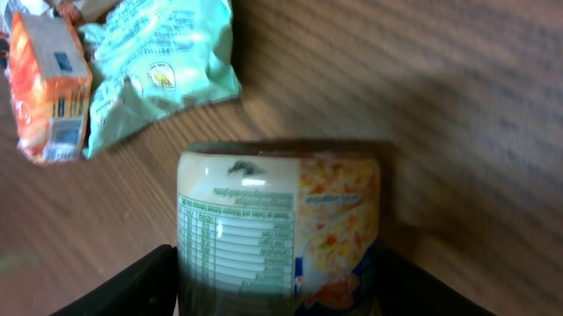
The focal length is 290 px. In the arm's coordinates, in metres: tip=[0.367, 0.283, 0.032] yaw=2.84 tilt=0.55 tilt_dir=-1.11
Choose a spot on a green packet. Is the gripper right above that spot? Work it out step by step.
Green packet: at (159, 47)
Going straight down, the gripper lands at: (278, 261)
Gap right in the picture: about -0.053 m
Gap up in the picture: about 0.078 m
Picture right, in the arm's axes = (cos(yaw), sin(yaw)) = (cos(2.84), sin(2.84)) = (-0.955, 0.297)
Picture up, in the arm's axes = (-sin(yaw), cos(yaw)) = (-0.297, -0.955)
Move = gap right * picture right + gap up * picture up = -0.053 * (-0.955, 0.297) + 0.078 * (-0.297, -0.955) = (0.027, -0.090) m
Target = tip + move = (0.367, 0.283) + (0.027, -0.090) = (0.394, 0.193) m
Length of the move = sqrt(0.027^2 + (-0.090)^2) = 0.094 m
Lined up (within 0.02 m)? 0.094 >= 0.02, so no
